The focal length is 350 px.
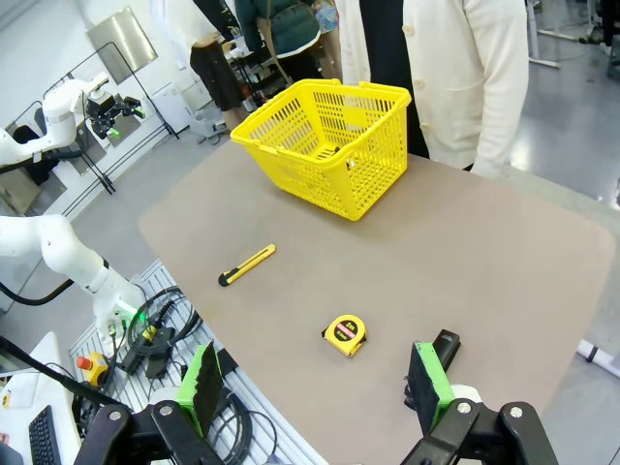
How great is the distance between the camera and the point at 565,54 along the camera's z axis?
2.40m

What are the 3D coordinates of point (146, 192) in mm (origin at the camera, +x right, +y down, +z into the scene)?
(-1682, -486, 3320)

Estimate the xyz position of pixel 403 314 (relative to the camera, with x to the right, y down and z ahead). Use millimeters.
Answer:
(150, 120, 544)

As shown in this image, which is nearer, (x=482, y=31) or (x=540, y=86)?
(x=482, y=31)

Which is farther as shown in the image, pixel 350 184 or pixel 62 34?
pixel 62 34

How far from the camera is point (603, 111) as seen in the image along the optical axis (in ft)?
5.89

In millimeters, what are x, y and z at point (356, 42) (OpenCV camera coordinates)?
(109, -465, 733)

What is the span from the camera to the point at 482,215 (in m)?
0.60

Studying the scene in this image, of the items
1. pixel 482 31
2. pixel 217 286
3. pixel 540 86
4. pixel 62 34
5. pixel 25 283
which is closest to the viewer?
pixel 482 31

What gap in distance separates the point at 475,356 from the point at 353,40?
71.3 centimetres

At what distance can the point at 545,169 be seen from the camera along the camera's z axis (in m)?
1.70

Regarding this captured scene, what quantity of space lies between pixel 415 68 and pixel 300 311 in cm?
54.8

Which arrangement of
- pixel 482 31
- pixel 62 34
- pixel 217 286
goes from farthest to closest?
1. pixel 62 34
2. pixel 217 286
3. pixel 482 31

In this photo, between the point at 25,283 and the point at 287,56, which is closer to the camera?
the point at 287,56

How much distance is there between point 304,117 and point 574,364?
837mm

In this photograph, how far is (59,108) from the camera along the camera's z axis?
74.1cm

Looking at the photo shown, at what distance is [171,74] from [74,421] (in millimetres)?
4319

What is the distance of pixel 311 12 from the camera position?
170.6 cm

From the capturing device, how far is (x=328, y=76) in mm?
2450

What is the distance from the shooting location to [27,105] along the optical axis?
288.2 centimetres

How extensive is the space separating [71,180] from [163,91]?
161.8 centimetres

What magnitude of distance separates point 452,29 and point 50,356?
1.48m

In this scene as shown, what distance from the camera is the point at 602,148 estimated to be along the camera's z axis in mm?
1613
